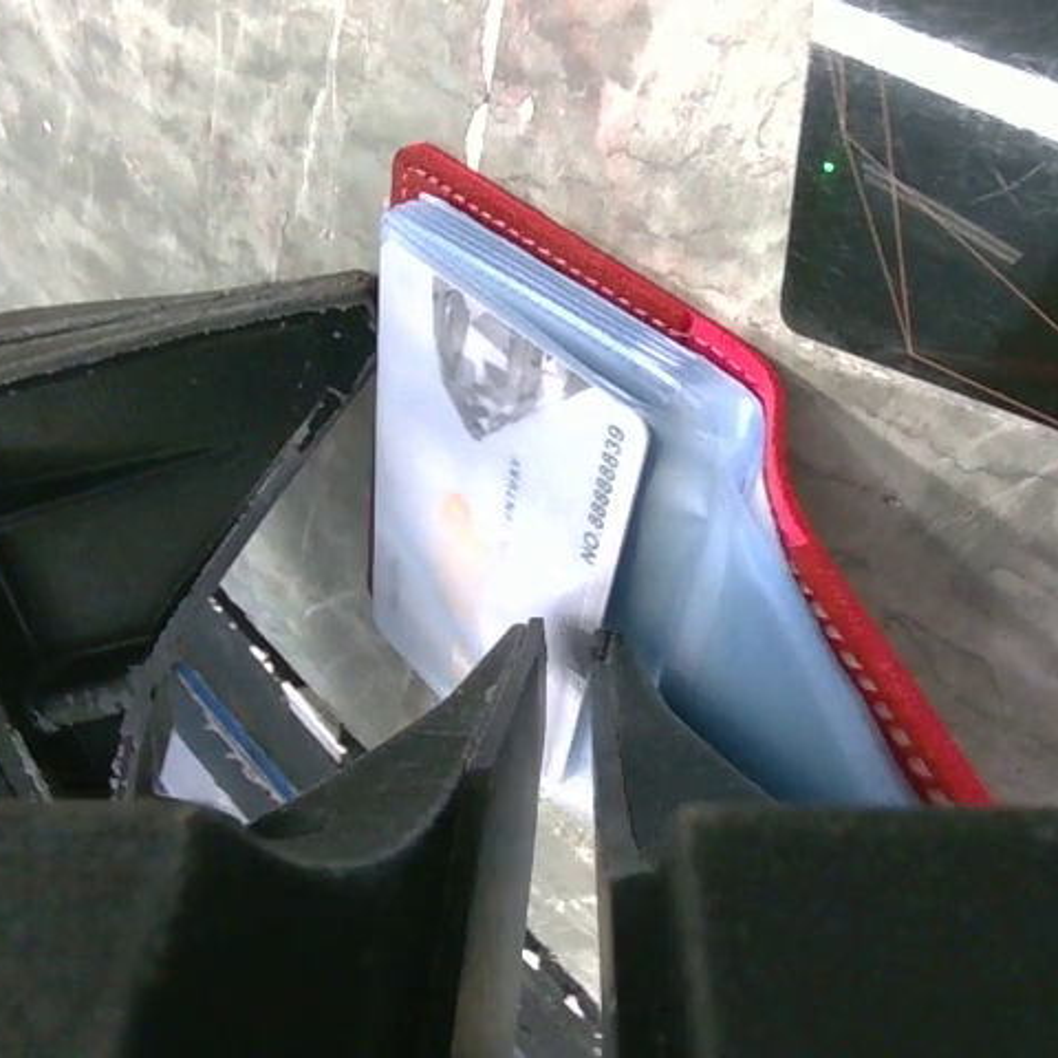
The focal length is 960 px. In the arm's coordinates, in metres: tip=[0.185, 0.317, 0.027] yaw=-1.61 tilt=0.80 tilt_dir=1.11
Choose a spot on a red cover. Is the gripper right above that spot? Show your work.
Red cover: pixel (430, 175)
Where the gripper would land: (578, 635)
Offset right in the image: about -0.039 m
Offset up in the image: about 0.062 m
Image right, in the arm's axes = (cos(yaw), sin(yaw)) = (cos(-1.61), sin(-1.61)) = (-0.039, -0.999)
Image up, in the arm's axes = (-sin(yaw), cos(yaw)) = (0.999, -0.039)
Move = offset right * image right + offset up * image up = -0.039 * (-0.039, -0.999) + 0.062 * (0.999, -0.039) = (0.063, 0.037) m
Target = tip + move = (0.185, 0.317) + (0.063, 0.037) = (0.248, 0.354) m
Length of the move = sqrt(0.063^2 + 0.037^2) = 0.073 m
Lined up (within 0.02 m)? 0.073 >= 0.02, so no
